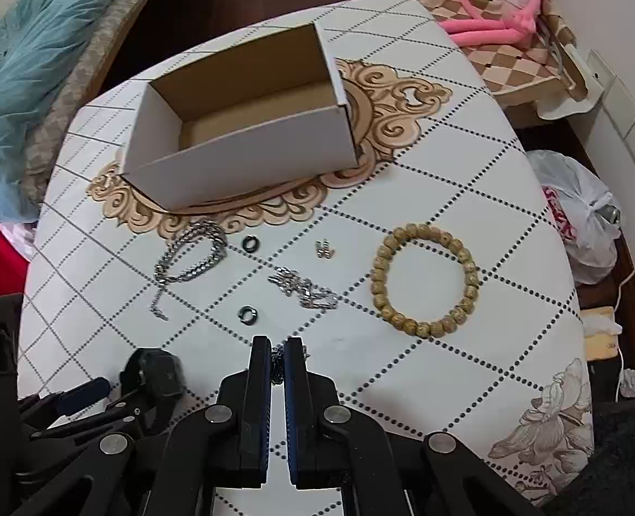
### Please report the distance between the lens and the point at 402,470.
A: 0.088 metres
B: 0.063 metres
B

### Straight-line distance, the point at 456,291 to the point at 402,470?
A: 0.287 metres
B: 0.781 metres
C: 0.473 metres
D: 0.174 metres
D

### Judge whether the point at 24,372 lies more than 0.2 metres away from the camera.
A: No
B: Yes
B

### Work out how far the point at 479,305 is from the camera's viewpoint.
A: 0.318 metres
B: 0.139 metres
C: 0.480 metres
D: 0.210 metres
D

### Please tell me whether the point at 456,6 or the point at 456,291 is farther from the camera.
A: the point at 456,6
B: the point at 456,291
A

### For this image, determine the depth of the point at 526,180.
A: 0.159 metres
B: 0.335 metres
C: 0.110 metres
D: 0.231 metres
D

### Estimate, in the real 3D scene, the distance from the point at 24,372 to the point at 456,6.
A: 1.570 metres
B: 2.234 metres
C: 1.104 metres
C

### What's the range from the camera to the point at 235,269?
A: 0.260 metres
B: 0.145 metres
A

